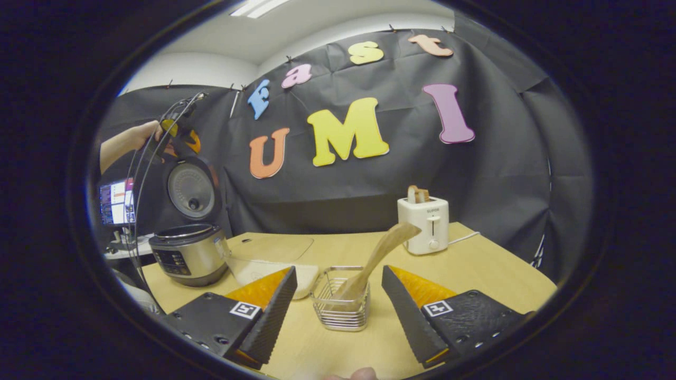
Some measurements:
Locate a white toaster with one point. column 425, row 224
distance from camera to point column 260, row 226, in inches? 38.6in from the camera.
